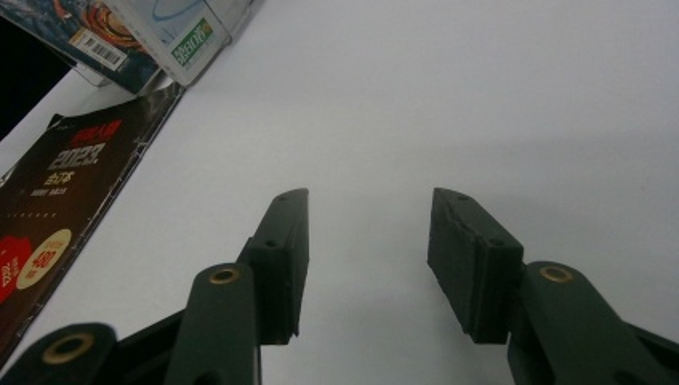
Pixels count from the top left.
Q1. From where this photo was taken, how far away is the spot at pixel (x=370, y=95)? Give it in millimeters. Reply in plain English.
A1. The camera sees the spot at pixel (x=370, y=95) at a depth of 189 millimeters.

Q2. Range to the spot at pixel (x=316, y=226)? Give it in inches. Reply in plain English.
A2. The camera is separated from the spot at pixel (x=316, y=226) by 6.0 inches.

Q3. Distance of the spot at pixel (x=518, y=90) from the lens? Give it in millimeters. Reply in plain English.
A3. In camera coordinates, the spot at pixel (x=518, y=90) has a depth of 149 millimeters.

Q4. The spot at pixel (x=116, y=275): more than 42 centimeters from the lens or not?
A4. no

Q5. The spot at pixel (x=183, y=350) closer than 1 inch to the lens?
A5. no

